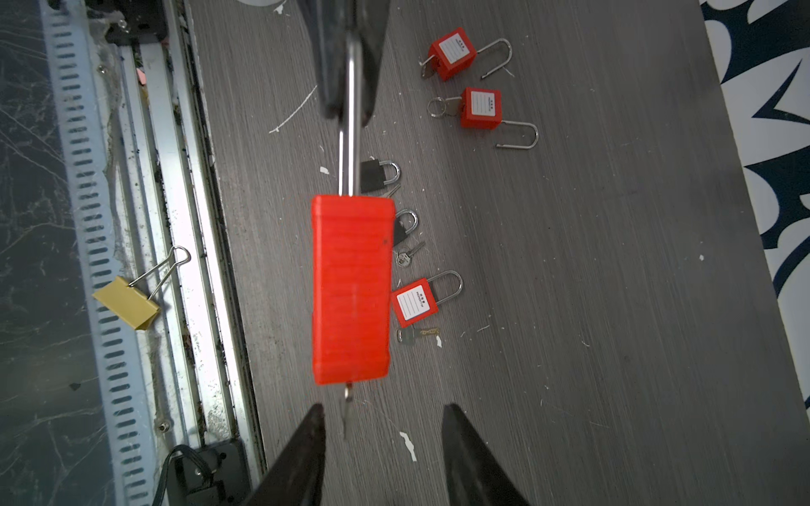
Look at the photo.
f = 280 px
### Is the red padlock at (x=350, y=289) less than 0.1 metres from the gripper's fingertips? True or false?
true

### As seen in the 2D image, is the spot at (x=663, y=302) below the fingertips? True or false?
false

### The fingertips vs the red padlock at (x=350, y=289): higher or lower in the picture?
lower

